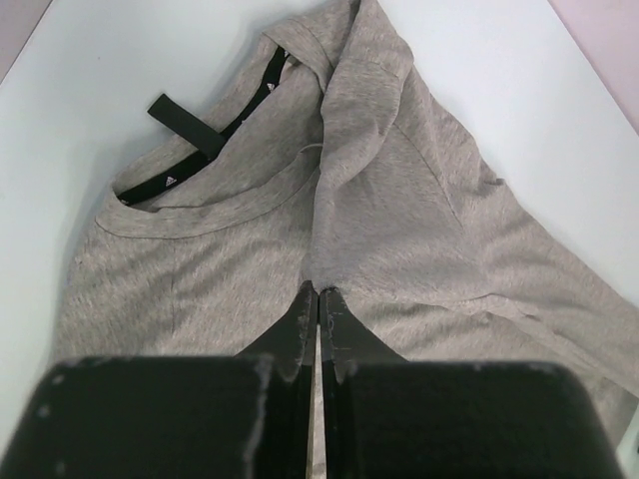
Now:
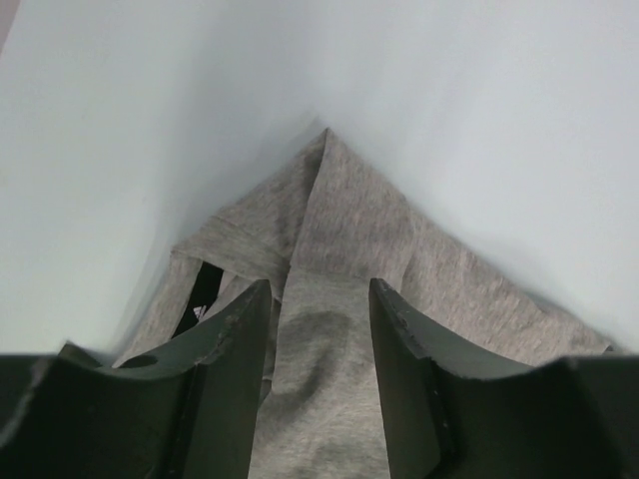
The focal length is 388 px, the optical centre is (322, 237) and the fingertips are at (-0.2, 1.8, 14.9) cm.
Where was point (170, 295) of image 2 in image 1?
[251, 69]
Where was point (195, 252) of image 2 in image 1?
[278, 39]
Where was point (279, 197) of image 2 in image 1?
[333, 17]
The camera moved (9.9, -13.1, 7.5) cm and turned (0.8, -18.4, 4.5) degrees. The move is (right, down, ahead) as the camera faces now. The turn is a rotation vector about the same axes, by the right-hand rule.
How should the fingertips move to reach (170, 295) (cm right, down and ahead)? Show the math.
Match in image 1: (251, 69)
Lens distortion: small
Without the rotation = (251, 69) rotated by (-0.8, 18.4, -4.5) degrees = (364, 78)
Shift in y = 78 - 295 = -217 px
Pixels from centre = 78 - 237 = -159 px
Depth = (focal length * move down - pixels from centre * move ahead) / shift = (388 * (-13.1) - (-159) * 7.5) / (-217) = (-5082.8 - (-1192.5)) / (-217) = -3890.3 / (-217) = 17.9 cm
Right of the camera = (x - centre x) * depth / focal length = (170 - 322) * 17.9 / 388 = -7.0 cm
Down from the camera = (y - centre y) * depth / focal length = (295 - 237) * 17.9 / 388 = 2.7 cm
Offset = (right, down, depth) - fingertips = (-7.0, 2.7, 17.9) - (-0.2, 1.8, 14.9) = (-6.8, 0.9, 3.0) cm
Between the fingers? no
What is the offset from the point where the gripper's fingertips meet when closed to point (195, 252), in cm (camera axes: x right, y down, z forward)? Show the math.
Match in image 1: (278, 39)
Lens distortion: small
Without the rotation = (278, 39) rotated by (-0.8, 18.4, -4.5) degrees = (388, 43)
Shift in y = 43 - 252 = -209 px
Pixels from centre = 43 - 237 = -194 px
Depth = (focal length * move down - pixels from centre * move ahead) / shift = (388 * (-13.1) - (-194) * 7.5) / (-209) = (-5082.8 - (-1455)) / (-209) = -3627.8 / (-209) = 17.4 cm
Right of the camera = (x - centre x) * depth / focal length = (195 - 322) * 17.4 / 388 = -5.7 cm
Down from the camera = (y - centre y) * depth / focal length = (252 - 237) * 17.4 / 388 = 0.7 cm
Offset = (right, down, depth) - fingertips = (-5.7, 0.7, 17.4) - (-0.2, 1.8, 14.9) = (-5.5, -1.1, 2.5) cm
Between the fingers? no
